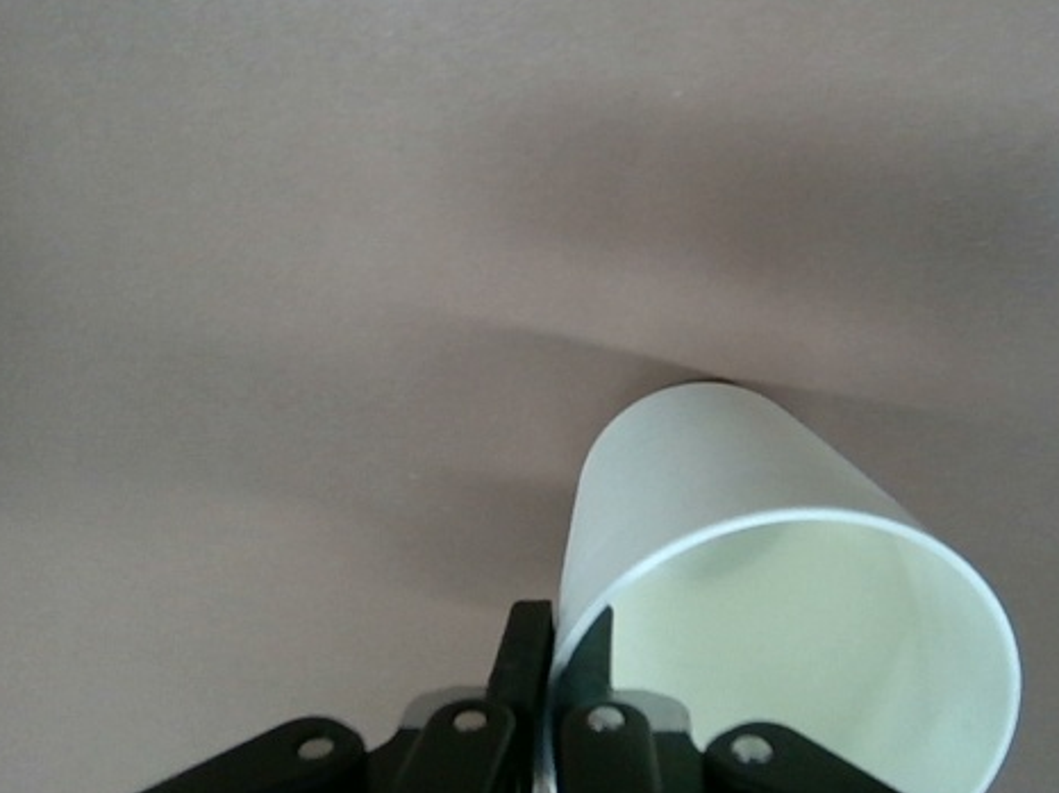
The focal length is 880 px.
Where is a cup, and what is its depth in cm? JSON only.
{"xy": [771, 587], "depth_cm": 20.7}
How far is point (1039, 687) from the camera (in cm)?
23.3
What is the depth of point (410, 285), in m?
0.207
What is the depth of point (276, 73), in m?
0.193
